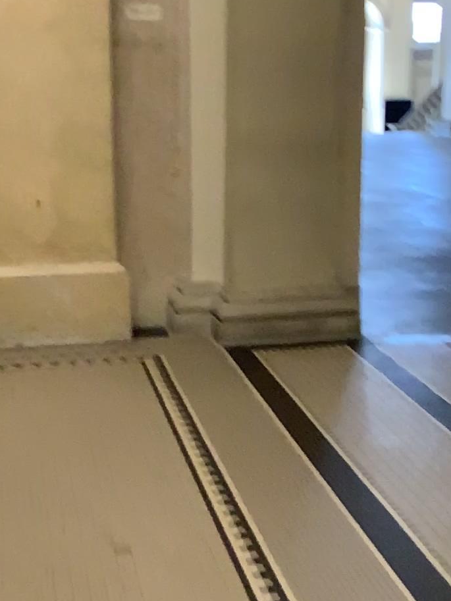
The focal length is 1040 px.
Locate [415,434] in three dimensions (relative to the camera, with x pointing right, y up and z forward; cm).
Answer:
(71, -50, 390)

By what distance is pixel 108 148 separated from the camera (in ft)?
16.4

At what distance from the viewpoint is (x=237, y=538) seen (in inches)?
121

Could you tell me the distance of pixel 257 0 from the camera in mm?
4868

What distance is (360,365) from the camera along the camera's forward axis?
4.75 m

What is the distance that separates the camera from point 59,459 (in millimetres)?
3676

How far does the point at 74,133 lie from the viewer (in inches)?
195

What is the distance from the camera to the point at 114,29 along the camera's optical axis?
16.0 feet

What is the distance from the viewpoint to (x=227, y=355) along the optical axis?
4885 millimetres

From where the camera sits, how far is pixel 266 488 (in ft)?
11.2
